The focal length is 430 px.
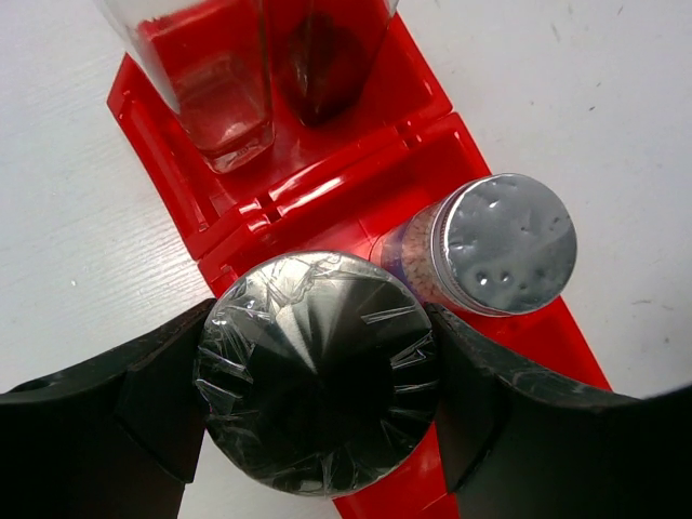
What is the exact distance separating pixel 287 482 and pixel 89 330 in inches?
9.29

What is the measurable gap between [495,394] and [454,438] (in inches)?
1.39

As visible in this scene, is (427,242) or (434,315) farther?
(427,242)

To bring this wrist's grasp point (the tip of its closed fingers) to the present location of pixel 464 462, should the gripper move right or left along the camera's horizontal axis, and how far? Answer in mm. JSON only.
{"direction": "right", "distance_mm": 35}

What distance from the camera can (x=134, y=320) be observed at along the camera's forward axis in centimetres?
29.3

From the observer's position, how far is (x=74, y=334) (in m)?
0.288

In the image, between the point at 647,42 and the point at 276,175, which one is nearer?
the point at 276,175

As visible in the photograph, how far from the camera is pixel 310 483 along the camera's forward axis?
0.373 feet

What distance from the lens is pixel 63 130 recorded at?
296 mm

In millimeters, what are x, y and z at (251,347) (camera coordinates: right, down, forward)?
(-23, 22, 112)

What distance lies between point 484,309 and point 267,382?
0.319 feet

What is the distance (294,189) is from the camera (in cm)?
23.4

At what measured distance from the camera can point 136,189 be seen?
0.981ft

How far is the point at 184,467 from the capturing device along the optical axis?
110mm

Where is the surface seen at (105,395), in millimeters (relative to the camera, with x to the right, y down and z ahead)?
(-41, 23, 74)

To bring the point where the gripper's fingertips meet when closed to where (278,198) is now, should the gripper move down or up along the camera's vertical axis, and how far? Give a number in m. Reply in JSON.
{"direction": "up", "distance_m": 0.052}

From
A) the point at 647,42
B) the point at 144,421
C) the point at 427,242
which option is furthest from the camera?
the point at 647,42

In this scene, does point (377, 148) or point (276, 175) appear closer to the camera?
point (377, 148)

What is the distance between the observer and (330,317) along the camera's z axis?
113mm

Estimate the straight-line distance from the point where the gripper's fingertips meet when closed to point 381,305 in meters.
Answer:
0.039

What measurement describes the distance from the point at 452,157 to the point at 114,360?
22.2 cm

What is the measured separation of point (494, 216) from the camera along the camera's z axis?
0.552ft

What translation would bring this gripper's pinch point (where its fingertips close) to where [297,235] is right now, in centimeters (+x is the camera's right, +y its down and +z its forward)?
(-2.0, -3.5, 12.6)

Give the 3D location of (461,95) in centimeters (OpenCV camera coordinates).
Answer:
(9.7, -13.1, 33.1)

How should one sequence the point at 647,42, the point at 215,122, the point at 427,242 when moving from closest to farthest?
the point at 427,242 < the point at 215,122 < the point at 647,42

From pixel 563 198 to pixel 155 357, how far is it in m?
0.333

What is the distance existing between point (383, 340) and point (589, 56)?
358 mm
